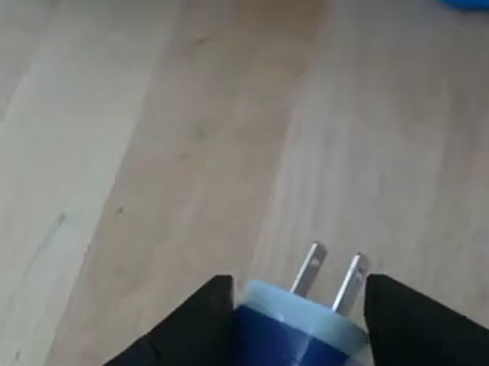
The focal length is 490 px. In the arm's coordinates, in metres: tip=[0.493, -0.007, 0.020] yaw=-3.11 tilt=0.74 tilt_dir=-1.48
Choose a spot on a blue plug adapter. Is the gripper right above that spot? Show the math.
Blue plug adapter: at (285, 360)
Where the gripper would land: (297, 292)
Error right in the image ≈ -0.003 m
Error up in the image ≈ -0.015 m
Image right, in the arm's axes = (cos(yaw), sin(yaw)) = (cos(-3.11), sin(-3.11)) = (-1.000, -0.032)
Image up, in the arm's axes = (-sin(yaw), cos(yaw)) = (0.032, -1.000)
Move = error right · image right + error up · image up = -0.003 · (-1.000, -0.032) + (-0.015) · (0.032, -1.000) = (0.003, 0.015) m
New position = tip + move = (0.493, -0.007) + (0.003, 0.015) = (0.496, 0.008) m
Distance to move = √(0.003² + 0.015²) = 0.015 m
Lined up (within 0.02 m)? 0.015 < 0.02, so yes
